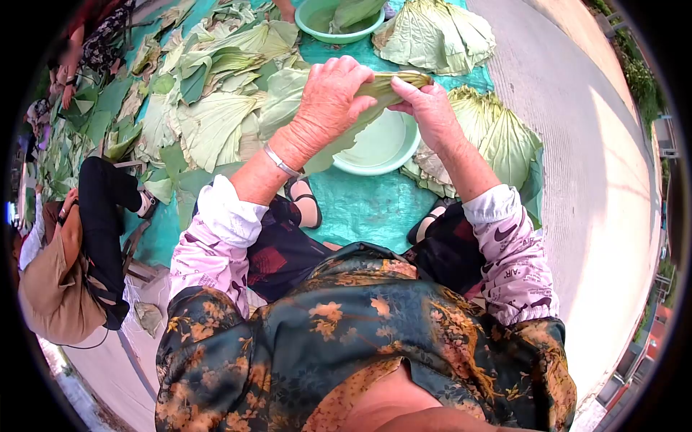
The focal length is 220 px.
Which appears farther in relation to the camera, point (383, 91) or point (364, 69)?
point (383, 91)

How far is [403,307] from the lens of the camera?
250 mm

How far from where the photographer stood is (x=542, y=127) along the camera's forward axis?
2.510 ft

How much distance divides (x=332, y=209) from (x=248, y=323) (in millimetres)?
562

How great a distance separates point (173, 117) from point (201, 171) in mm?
252

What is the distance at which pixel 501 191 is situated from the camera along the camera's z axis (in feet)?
0.79

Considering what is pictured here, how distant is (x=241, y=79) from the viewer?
1.993 feet

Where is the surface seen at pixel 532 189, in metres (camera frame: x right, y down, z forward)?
(0.569, -0.079, 0.500)

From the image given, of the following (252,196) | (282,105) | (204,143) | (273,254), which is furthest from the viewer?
(204,143)

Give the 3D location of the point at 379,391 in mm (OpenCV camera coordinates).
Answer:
(29, 158, 149)

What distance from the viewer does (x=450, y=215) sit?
0.39 metres

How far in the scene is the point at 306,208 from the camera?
2.143ft

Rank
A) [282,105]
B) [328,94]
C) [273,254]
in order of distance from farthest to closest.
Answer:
[273,254] → [282,105] → [328,94]

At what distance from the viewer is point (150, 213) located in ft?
2.24

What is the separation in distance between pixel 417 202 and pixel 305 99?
597mm

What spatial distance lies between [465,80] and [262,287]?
1021 millimetres

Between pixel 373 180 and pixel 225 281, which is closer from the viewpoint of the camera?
pixel 225 281

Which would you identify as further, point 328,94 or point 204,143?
point 204,143

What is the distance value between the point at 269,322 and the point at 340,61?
0.32 meters

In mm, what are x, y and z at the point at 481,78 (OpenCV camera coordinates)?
(604, -618, 717)

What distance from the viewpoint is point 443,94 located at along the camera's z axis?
0.788 ft

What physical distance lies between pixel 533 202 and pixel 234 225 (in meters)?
0.71

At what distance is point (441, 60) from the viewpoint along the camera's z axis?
0.65 meters
